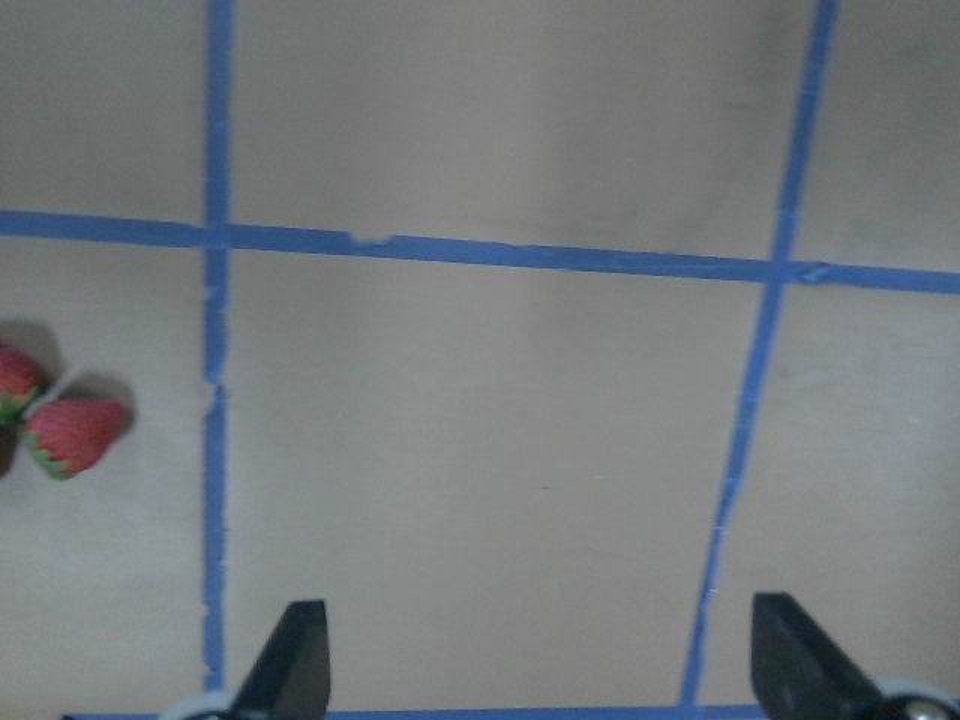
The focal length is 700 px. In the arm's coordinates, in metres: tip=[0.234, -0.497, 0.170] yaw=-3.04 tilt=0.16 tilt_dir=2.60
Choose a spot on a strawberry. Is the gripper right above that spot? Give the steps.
Strawberry: at (68, 434)
Spot straight below the gripper: (468, 421)
Offset right in the picture ≈ -0.160 m
Offset up in the picture ≈ 0.011 m
Picture right, in the arm's axes = (cos(yaw), sin(yaw)) = (cos(-3.04), sin(-3.04)) = (-0.995, -0.101)
Picture up, in the arm's axes = (-sin(yaw), cos(yaw)) = (0.101, -0.995)
Move = offset right * picture right + offset up * picture up = -0.160 * (-0.995, -0.101) + 0.011 * (0.101, -0.995) = (0.160, 0.005) m
New position = tip + move = (0.234, -0.497) + (0.160, 0.005) = (0.394, -0.492) m
Distance to move = sqrt(0.160^2 + 0.005^2) = 0.160 m
Lined up (within 0.02 m)? 0.160 >= 0.02, so no
